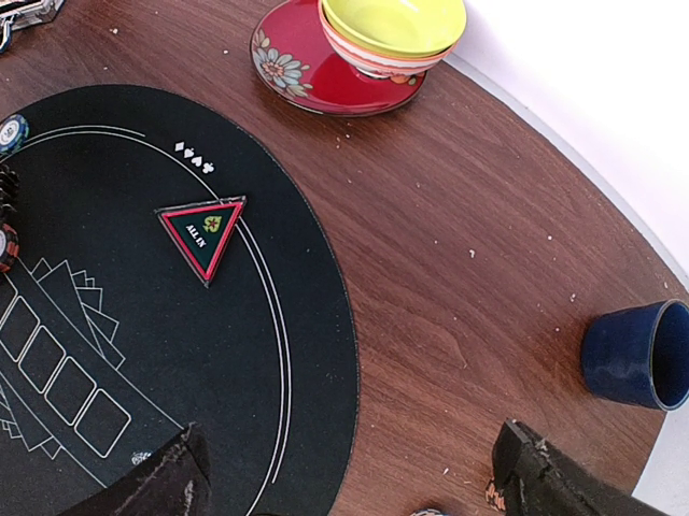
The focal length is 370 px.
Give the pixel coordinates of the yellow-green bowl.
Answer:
(393, 26)

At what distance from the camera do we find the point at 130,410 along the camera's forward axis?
0.210m

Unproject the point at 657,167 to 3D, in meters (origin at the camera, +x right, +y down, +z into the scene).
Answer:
(0.315, -0.090, 0.274)

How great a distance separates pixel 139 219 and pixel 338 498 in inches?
9.84

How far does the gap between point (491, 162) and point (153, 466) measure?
0.320m

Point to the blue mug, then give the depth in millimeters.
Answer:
(640, 356), 202 millimeters

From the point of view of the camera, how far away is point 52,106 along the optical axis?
24.5 centimetres

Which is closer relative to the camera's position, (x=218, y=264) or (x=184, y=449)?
(x=184, y=449)

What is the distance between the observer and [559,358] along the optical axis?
27.2cm

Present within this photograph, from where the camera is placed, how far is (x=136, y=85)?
263 millimetres

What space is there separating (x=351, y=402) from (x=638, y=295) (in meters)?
0.320

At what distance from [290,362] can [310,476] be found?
0.084m

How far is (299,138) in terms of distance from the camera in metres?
0.277

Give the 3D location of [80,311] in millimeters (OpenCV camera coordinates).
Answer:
(-200, 41, 218)

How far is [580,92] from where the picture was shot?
0.908 feet

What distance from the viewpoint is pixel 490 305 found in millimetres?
272

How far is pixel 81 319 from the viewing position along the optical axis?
216mm

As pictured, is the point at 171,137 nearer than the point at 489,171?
Yes
